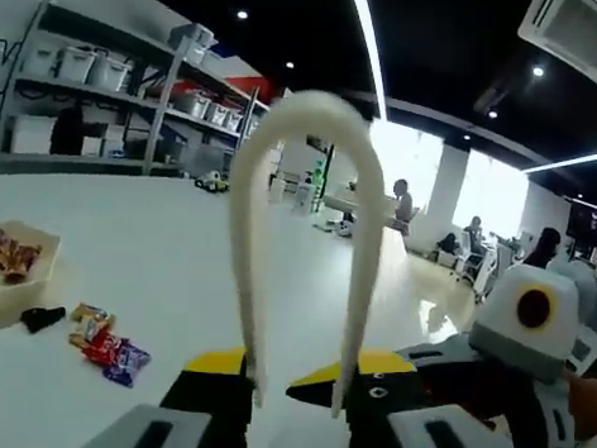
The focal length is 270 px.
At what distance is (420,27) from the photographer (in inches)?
84.71

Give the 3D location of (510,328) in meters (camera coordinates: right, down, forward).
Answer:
(0.122, 0.059, 0.108)

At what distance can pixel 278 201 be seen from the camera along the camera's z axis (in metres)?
1.336

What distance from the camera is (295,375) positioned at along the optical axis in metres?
0.221

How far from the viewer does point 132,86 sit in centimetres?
214.4

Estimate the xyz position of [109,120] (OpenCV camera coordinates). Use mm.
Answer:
(-1909, -1060, 2054)

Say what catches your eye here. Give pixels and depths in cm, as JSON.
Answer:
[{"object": "white table", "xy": [141, 243], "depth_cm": 39.8}]

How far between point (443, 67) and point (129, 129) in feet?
13.087

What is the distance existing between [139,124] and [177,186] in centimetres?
202.5

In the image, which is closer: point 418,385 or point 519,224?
point 418,385

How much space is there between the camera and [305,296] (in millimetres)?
396

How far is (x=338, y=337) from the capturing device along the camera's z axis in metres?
0.307

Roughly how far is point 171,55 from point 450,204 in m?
5.426

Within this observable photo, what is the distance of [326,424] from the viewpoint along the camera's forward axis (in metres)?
0.168

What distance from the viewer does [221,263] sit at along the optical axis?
431 mm

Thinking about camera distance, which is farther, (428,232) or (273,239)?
(428,232)

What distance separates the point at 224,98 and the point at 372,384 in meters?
4.060

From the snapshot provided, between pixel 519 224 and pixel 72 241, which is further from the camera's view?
pixel 519 224
